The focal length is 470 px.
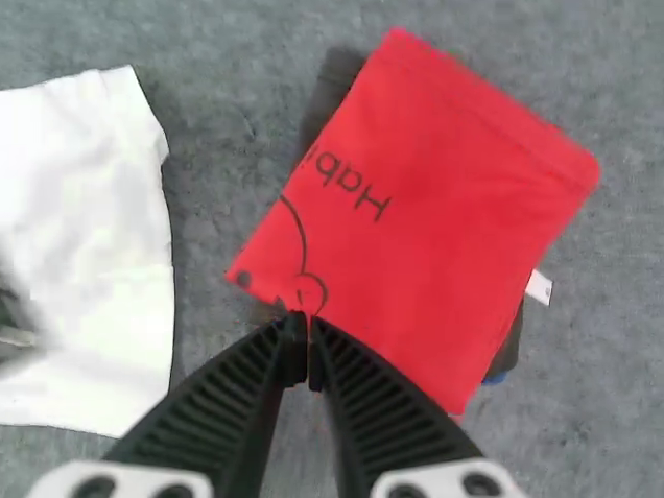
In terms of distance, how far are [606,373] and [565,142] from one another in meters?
0.19

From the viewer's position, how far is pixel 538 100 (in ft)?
1.15

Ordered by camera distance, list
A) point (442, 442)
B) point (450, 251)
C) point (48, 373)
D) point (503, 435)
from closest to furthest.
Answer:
1. point (442, 442)
2. point (450, 251)
3. point (48, 373)
4. point (503, 435)

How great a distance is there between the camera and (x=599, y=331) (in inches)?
13.49

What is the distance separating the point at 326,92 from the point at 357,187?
59 mm

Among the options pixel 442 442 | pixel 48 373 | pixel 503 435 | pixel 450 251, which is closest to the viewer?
pixel 442 442

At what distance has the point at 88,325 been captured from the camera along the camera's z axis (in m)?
0.29

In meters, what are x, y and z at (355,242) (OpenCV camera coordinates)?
(0.013, -0.003, 0.257)

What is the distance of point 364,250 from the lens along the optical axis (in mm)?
256

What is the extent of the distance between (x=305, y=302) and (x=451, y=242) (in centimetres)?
8.4

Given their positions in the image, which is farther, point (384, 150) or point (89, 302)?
point (89, 302)

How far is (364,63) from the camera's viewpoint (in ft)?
0.87

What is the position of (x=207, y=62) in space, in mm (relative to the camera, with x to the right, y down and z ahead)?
(-81, -122, 310)

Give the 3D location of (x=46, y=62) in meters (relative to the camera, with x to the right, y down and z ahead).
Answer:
(-0.176, -0.115, 0.294)

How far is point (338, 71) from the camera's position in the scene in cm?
26.7

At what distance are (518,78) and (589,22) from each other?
81mm

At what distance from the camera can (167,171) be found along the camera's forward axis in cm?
30.1

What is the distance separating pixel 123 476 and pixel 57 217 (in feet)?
0.85

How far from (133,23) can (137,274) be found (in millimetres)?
160

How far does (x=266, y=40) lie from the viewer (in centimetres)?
31.8

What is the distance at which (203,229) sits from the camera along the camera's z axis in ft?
0.99

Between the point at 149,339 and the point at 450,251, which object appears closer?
the point at 450,251

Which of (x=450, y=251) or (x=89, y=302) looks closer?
(x=450, y=251)
